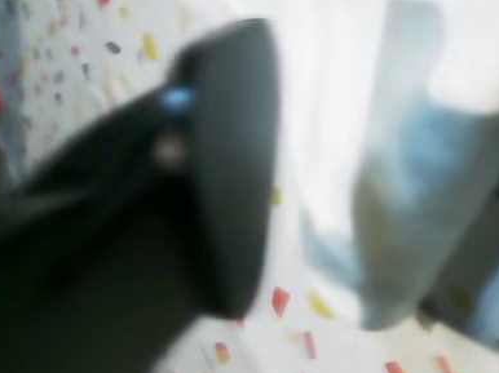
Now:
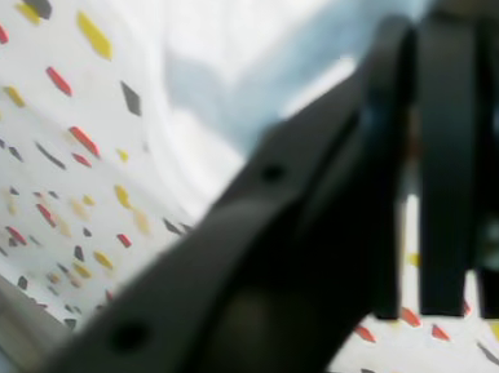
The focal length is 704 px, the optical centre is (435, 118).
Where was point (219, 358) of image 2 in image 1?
on the gripper
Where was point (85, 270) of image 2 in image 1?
out of view
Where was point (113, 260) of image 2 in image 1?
out of view
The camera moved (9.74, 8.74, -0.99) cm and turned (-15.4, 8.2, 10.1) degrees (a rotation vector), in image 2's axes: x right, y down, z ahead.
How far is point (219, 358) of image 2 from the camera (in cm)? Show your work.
Match in image 1: it moves with the camera, so can't triangulate
Estimated depth ≈ 6.5 cm
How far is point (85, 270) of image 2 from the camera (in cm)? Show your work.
Match in image 1: out of view, so can't triangulate
Estimated depth ≈ 33.4 cm
